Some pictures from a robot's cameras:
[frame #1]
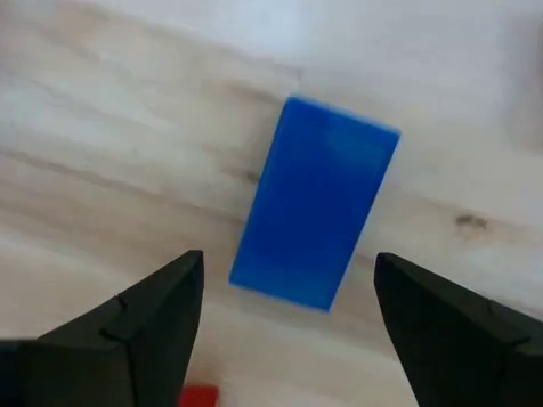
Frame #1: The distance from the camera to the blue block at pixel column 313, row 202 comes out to 11.3 centimetres.
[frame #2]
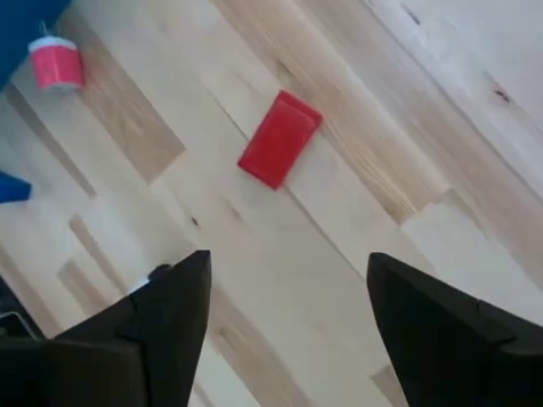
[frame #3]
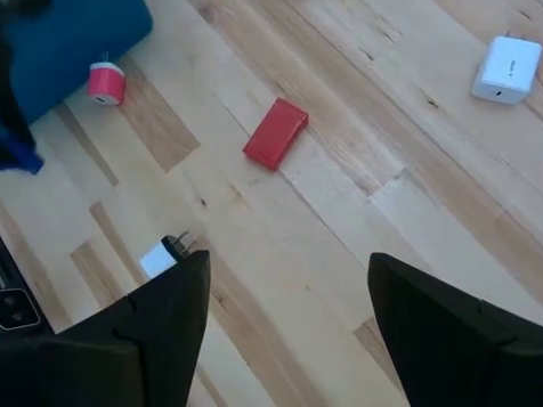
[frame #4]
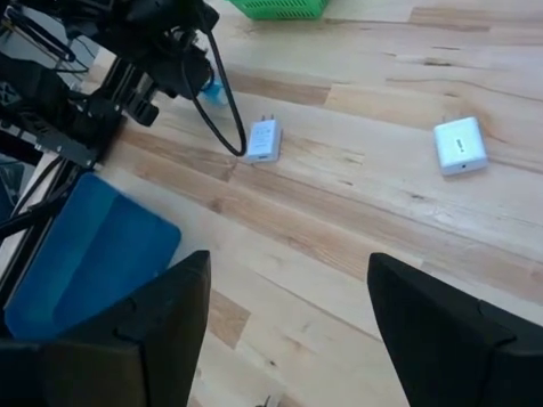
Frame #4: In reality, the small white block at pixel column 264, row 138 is 4.1 centimetres wide.
